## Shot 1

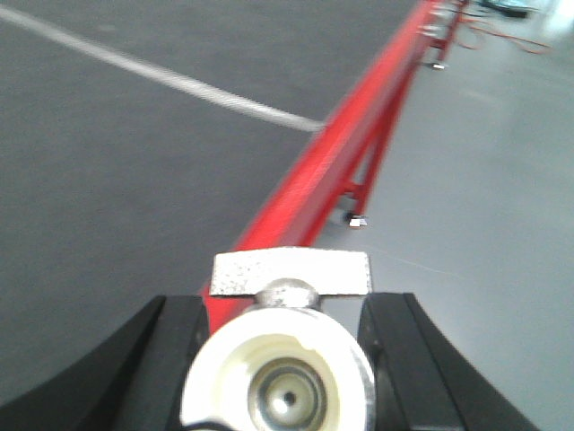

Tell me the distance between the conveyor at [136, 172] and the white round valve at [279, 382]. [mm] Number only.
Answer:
434
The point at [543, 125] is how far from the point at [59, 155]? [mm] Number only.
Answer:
2755
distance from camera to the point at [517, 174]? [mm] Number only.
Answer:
2187
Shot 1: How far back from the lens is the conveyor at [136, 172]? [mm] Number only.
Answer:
500
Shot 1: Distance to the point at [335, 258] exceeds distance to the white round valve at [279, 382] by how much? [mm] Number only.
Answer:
25
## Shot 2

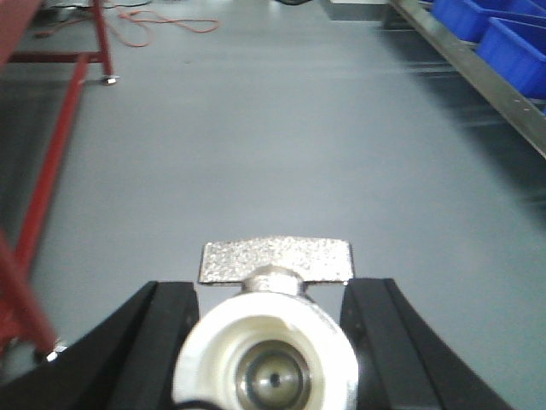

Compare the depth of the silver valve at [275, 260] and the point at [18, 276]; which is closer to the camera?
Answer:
silver valve at [275, 260]
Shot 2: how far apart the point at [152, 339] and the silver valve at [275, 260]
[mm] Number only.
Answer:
40
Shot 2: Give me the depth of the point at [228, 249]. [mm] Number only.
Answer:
137
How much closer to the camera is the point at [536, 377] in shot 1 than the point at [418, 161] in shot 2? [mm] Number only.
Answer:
374
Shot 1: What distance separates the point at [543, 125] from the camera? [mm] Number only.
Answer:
2579
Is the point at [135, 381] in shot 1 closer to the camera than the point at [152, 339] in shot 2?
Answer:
yes
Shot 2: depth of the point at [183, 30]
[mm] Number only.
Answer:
2630
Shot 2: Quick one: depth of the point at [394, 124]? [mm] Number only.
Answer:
2027
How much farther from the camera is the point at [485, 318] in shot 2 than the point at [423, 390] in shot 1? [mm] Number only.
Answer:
1207
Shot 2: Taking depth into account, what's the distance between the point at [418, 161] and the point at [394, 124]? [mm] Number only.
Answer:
278
